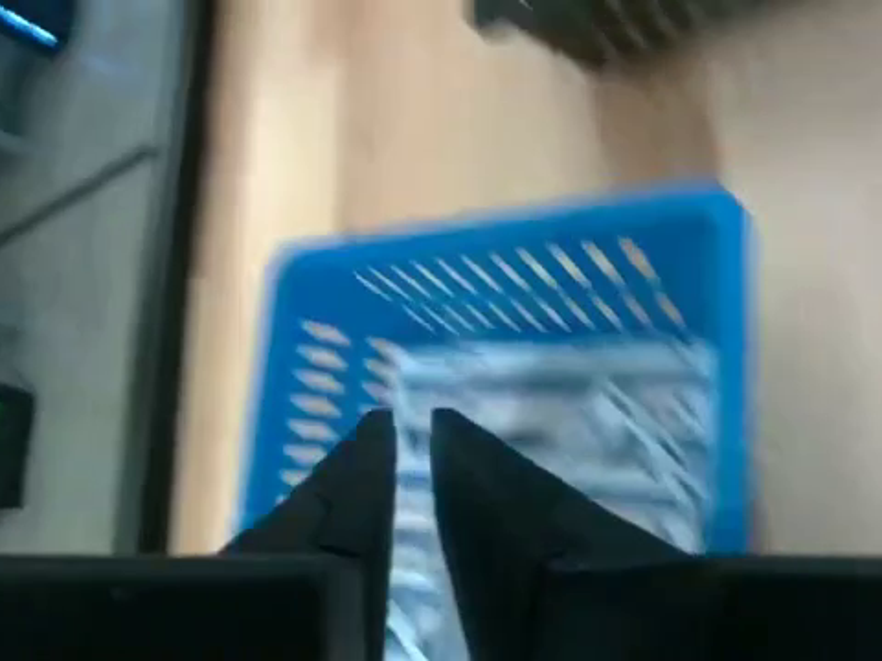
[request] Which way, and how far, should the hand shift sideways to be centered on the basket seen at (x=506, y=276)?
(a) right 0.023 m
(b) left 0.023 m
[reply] (a) right 0.023 m
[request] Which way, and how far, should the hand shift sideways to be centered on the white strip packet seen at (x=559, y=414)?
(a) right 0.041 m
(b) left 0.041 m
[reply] (a) right 0.041 m
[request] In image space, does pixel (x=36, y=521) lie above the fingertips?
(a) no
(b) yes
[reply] (a) no
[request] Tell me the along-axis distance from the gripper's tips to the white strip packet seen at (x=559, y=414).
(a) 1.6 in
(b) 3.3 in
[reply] (a) 1.6 in
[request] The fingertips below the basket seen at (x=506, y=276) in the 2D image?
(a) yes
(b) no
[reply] (a) yes
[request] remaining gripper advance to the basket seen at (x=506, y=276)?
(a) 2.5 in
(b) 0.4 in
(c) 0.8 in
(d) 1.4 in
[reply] (d) 1.4 in
